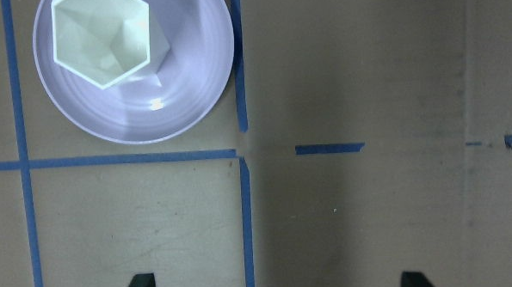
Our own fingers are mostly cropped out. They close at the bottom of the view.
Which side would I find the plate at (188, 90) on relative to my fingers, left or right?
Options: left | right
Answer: left
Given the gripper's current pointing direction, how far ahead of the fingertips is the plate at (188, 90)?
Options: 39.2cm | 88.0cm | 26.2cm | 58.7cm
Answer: 26.2cm
